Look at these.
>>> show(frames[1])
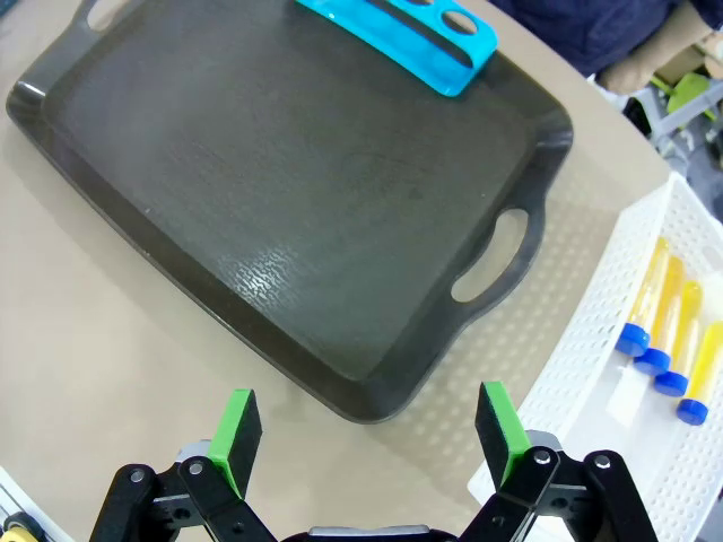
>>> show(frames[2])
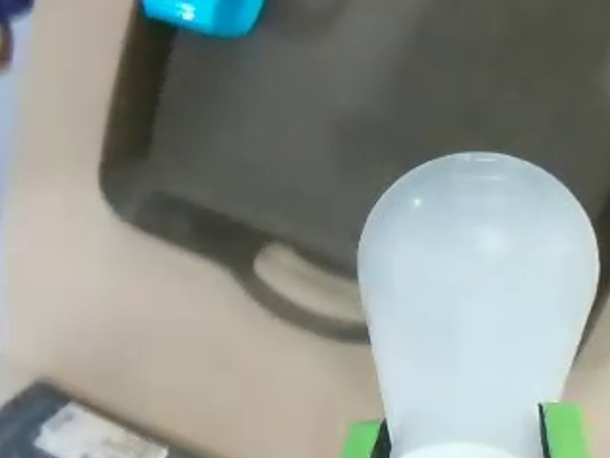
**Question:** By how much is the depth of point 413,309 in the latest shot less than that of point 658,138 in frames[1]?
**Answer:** 1043 mm.

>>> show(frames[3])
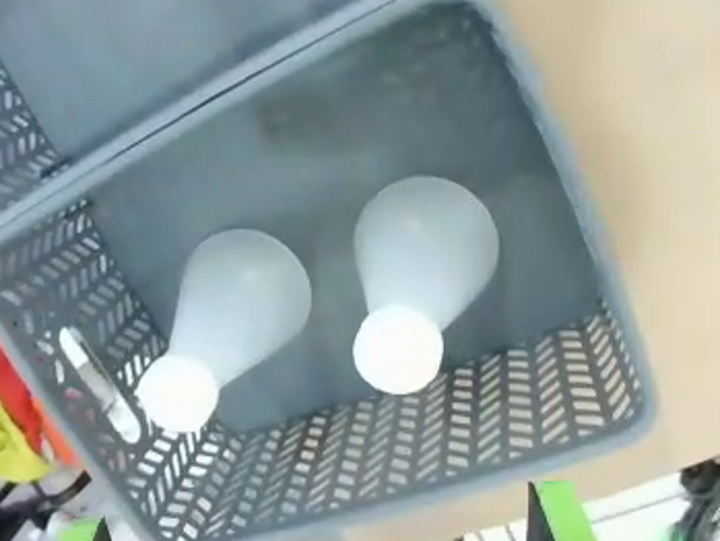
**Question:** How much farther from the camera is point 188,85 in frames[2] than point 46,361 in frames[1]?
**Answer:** 164 mm.

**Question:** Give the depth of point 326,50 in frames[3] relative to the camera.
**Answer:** Roughly 294 mm.

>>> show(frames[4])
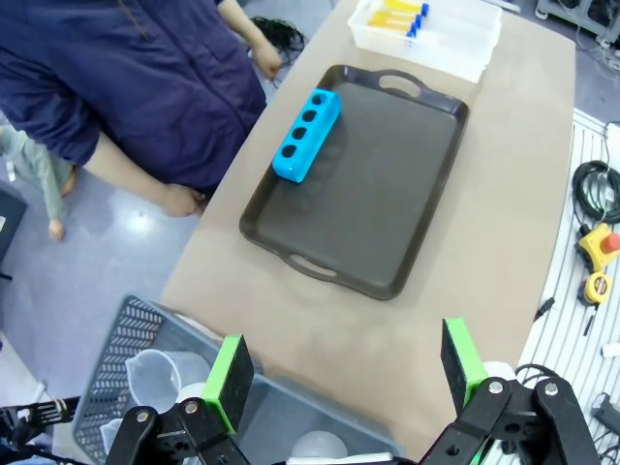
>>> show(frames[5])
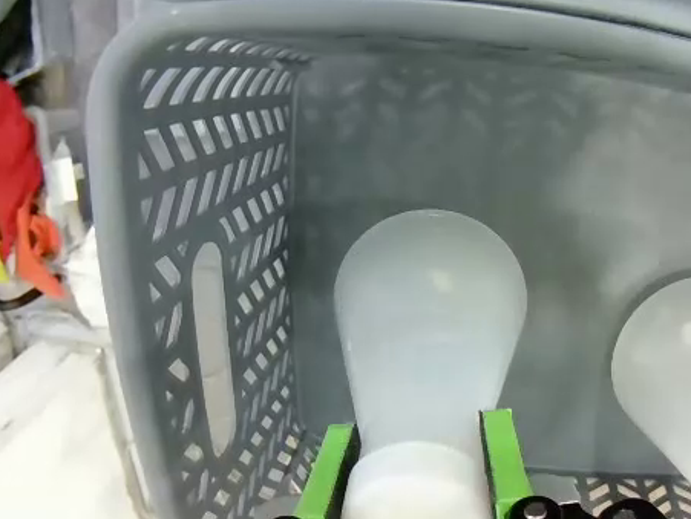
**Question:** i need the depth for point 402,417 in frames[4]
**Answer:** Roughly 473 mm.

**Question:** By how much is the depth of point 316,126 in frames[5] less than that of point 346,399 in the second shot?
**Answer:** 196 mm.

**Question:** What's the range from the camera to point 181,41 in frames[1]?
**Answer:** Roughly 269 mm.

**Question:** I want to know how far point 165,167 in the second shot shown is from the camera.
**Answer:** Roughly 411 mm.

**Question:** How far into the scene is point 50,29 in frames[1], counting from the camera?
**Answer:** Roughly 256 mm.

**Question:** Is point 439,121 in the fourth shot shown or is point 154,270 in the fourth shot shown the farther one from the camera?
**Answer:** Point 154,270 in the fourth shot shown.

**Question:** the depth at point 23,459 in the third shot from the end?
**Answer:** Roughly 1446 mm.

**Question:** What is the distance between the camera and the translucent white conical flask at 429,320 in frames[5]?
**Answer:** Roughly 173 mm.

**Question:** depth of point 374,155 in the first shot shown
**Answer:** Roughly 277 mm.

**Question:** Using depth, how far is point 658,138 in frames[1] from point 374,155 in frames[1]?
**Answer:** Roughly 1536 mm.

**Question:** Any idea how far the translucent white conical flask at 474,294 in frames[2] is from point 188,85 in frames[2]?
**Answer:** Roughly 264 mm.

